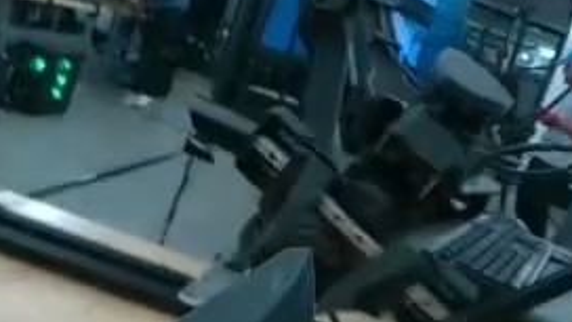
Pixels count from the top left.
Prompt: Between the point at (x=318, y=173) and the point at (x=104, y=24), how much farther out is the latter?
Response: 5.0 meters

